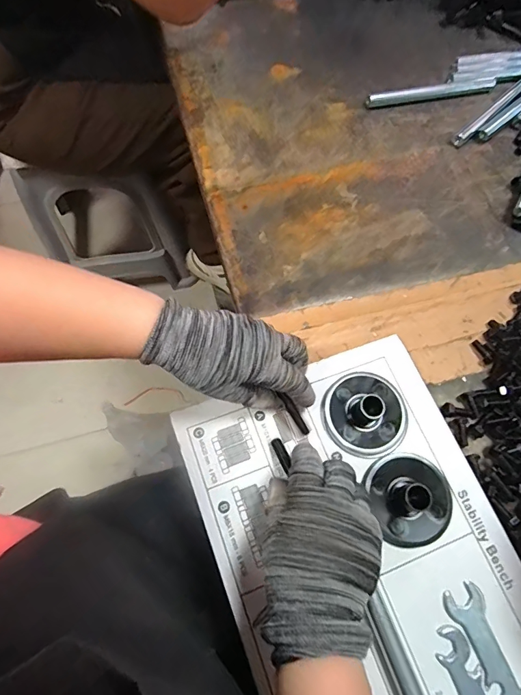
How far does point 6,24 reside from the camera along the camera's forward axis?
572 millimetres

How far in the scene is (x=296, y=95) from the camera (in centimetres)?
55.4

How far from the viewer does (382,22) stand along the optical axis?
0.630 metres

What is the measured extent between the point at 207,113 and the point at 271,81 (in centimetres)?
10.6

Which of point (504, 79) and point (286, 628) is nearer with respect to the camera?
point (286, 628)

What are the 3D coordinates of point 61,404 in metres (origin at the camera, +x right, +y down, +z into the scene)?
(-0.535, 0.153, 1.117)

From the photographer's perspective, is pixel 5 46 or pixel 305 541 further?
pixel 5 46

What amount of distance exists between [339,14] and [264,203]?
39.4 cm

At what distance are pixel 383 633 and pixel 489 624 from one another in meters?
0.082

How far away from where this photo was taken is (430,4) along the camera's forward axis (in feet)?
2.145

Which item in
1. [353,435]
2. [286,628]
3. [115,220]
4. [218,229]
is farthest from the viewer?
[115,220]

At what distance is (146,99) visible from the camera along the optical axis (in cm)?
63.3

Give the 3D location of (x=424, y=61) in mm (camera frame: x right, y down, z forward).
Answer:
(242, -421, 614)

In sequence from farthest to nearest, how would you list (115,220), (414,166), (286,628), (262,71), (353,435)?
(115,220) → (262,71) → (414,166) → (353,435) → (286,628)

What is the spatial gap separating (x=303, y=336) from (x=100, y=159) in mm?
544

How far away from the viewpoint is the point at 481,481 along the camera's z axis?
1.176ft

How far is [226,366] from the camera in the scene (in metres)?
0.298

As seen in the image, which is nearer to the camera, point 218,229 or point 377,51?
point 218,229

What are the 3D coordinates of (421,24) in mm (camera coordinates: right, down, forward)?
(249, -499, 643)

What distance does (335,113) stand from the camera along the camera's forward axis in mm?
539

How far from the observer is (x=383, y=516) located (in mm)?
338

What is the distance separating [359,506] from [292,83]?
21.36 inches

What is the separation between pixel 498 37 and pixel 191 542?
2.636 feet
